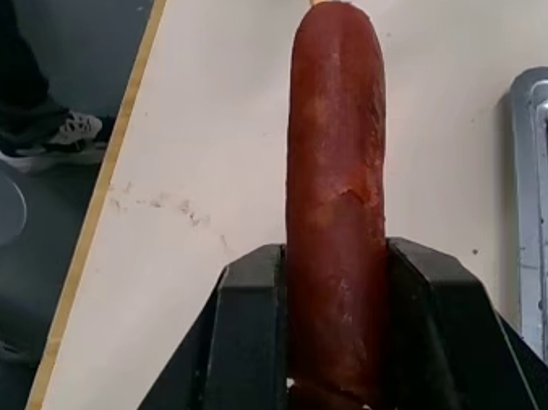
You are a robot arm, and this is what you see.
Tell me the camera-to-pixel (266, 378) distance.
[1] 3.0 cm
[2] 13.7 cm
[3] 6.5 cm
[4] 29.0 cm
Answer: [3]
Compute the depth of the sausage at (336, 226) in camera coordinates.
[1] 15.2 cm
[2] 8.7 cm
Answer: [2]
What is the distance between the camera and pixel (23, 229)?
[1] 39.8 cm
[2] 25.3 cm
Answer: [1]
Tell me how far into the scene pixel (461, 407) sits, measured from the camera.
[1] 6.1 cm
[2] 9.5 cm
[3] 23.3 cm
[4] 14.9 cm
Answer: [1]
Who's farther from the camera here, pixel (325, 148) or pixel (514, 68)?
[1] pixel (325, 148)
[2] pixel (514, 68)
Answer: [2]
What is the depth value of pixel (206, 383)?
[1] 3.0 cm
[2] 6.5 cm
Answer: [2]
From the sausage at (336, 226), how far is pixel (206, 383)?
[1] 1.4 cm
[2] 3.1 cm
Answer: [2]
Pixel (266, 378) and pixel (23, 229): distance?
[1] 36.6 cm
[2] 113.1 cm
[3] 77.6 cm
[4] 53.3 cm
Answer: [1]
